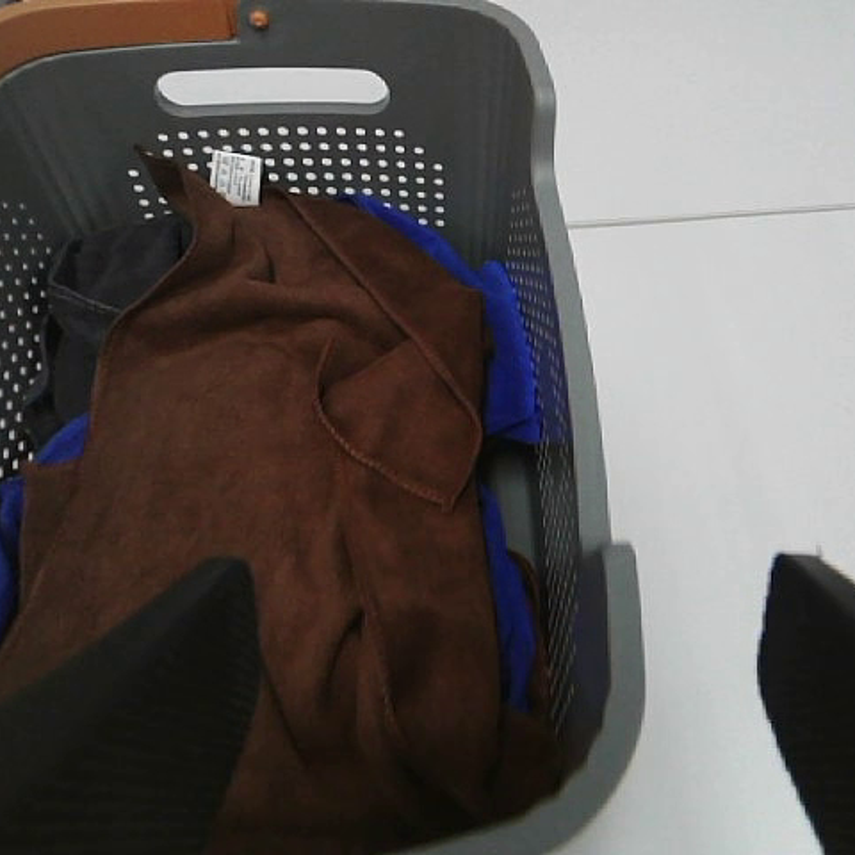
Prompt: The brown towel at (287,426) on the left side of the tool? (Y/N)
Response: Y

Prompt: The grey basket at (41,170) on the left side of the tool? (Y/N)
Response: Y

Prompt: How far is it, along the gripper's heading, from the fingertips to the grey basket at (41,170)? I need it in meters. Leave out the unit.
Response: 0.37

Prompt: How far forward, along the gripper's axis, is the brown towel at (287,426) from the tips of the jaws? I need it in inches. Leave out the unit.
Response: 10

